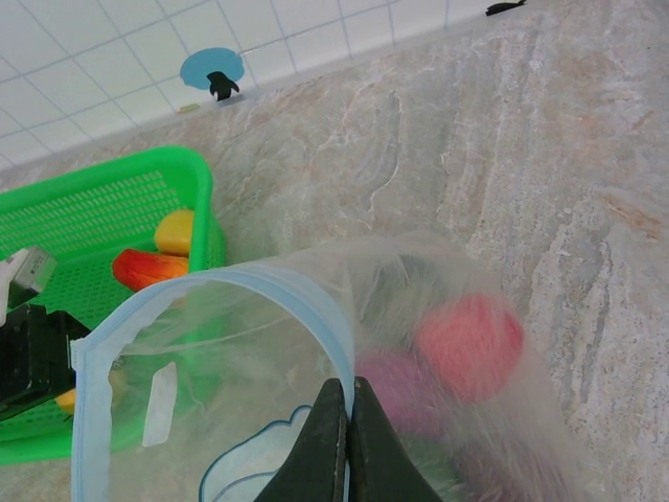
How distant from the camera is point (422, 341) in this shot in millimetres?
312

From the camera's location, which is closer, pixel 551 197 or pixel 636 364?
pixel 636 364

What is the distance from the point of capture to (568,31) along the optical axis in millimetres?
452

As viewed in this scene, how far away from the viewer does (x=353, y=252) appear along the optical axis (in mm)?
388

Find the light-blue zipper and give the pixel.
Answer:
(261, 280)

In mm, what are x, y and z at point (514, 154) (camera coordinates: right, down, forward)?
(172, -95, 397)

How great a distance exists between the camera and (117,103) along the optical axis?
58.7 centimetres

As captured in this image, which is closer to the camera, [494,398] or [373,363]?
[494,398]

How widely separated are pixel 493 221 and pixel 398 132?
0.495 ft

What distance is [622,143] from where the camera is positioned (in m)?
0.37

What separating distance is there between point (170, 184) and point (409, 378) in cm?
29.9

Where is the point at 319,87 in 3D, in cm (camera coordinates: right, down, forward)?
(-2.4, -21.0, 52.2)

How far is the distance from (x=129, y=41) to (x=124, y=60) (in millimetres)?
30

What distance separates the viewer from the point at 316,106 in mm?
507

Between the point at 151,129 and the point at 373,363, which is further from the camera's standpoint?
the point at 151,129

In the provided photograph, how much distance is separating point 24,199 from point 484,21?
57.2 centimetres

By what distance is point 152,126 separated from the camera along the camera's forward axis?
60.5 cm

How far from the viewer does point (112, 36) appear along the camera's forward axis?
50.4 cm
